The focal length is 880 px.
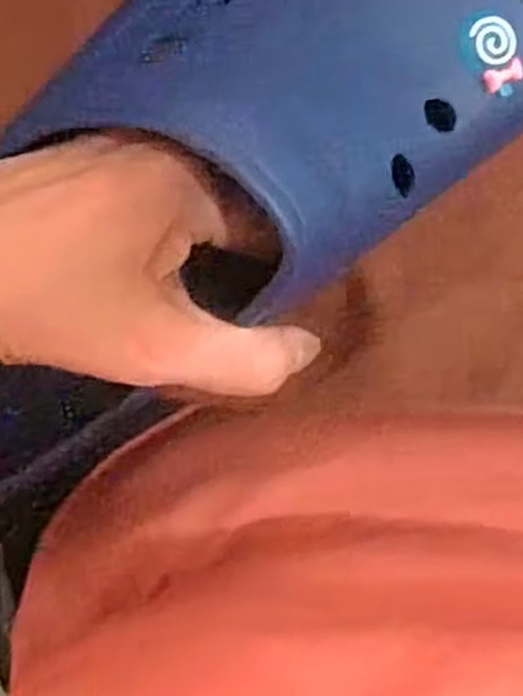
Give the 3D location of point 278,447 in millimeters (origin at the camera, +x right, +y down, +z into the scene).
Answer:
(7, 37, 351)

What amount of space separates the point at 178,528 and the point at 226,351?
10.6 cm

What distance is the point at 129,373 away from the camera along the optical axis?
237 millimetres

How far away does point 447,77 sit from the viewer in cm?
24.6

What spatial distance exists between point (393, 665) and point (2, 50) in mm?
248

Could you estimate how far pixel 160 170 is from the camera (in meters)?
0.233

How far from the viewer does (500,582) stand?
0.271 m

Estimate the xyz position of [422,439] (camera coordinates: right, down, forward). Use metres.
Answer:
(0.062, 0.034, 0.346)

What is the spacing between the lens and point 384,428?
13.78 inches

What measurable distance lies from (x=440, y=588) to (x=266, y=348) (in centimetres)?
8.6

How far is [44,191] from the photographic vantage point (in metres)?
0.233

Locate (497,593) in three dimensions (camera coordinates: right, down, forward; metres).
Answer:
(0.068, 0.070, 0.264)

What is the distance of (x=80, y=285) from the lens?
231mm

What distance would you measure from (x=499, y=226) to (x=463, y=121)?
8.5 centimetres

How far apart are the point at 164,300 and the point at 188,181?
0.109ft

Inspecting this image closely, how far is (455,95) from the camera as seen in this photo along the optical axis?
0.248 m

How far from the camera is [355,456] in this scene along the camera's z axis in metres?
0.343
